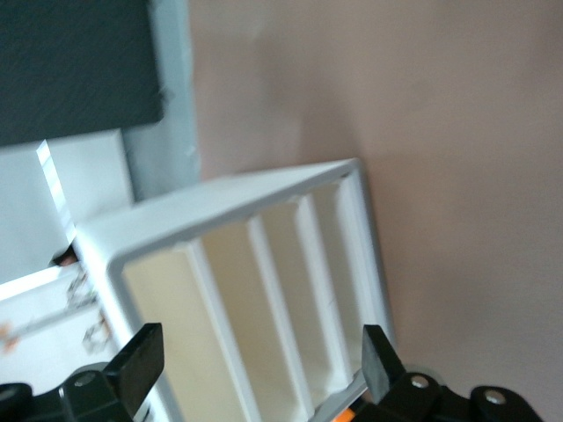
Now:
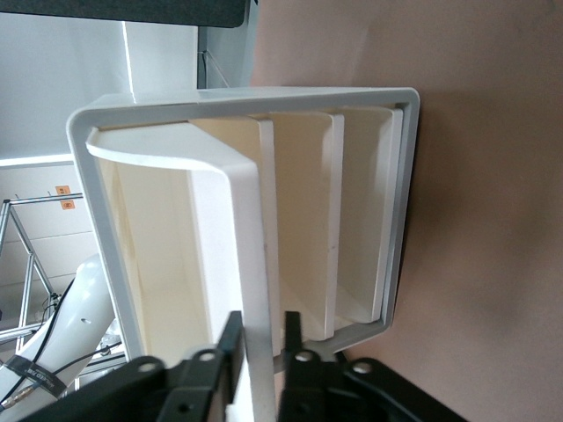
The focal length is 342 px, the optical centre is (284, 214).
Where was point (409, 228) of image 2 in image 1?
[383, 267]
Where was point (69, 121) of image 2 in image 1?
[105, 266]
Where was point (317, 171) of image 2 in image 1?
[298, 244]
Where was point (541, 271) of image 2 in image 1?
[492, 271]
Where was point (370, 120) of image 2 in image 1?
[327, 191]
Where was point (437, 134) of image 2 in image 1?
[381, 189]
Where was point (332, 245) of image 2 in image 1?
[328, 301]
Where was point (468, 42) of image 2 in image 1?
[381, 122]
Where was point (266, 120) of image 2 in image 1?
[253, 216]
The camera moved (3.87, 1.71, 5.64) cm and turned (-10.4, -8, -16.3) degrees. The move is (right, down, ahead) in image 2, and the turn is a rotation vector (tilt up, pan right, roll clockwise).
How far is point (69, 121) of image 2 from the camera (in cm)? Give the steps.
Match in image 1: (105, 266)
Lens distortion: small
Corrected for the turn = (105, 266) rotated by (10.4, 8, 16.3) degrees = (163, 160)
Disparity in x = 163 - 69 = 94 px
Pixels from centre = 163 - 284 = -121 px
Depth = (focal length × move right - pixels from centre × move ahead) / disparity = (342 × 3.87 - (-121) × 5.64) / 94 = (1323.54 - (-682.44)) / 94 = 2005.98 / 94 = 21.3 cm
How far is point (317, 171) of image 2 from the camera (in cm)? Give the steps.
Match in image 1: (298, 244)
Lens distortion: small
Corrected for the turn = (298, 244) rotated by (10.4, 8, 16.3) degrees = (346, 192)
Disparity in x = 346 - 317 = 29 px
Pixels from centre = 346 - 284 = 62 px
Depth = (focal length × move right - pixels from centre × move ahead) / disparity = (342 × 3.87 - 62 × 5.64) / 29 = (1323.54 - 349.68) / 29 = 973.86 / 29 = 33.6 cm
